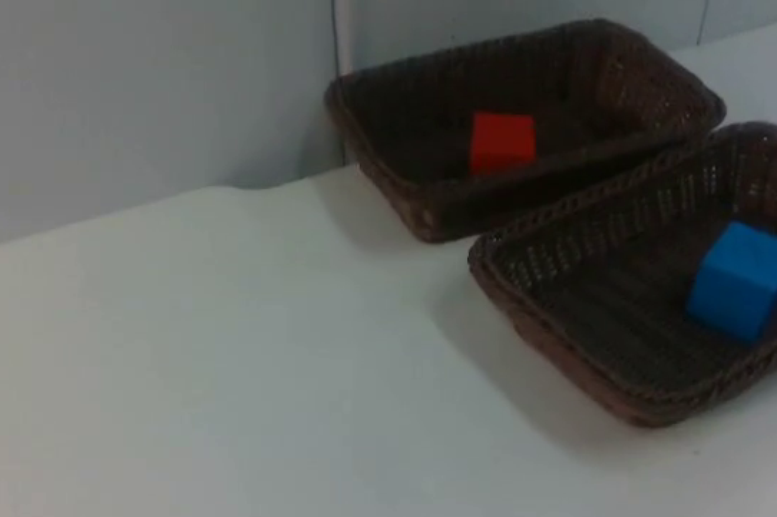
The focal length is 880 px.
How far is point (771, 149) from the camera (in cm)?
67.5
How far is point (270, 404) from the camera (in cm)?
59.0
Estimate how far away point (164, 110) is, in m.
0.71
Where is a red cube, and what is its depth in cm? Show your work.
Position in the image: (501, 141)
Opposite edges: (470, 143), (535, 143)
Size in pixels = 535 − 470 = 65 px
Actual size ≈ 4.9 cm
Distance = focal length × actual size / size in pixels = 880 × 4.9 / 65 = 66.3 cm
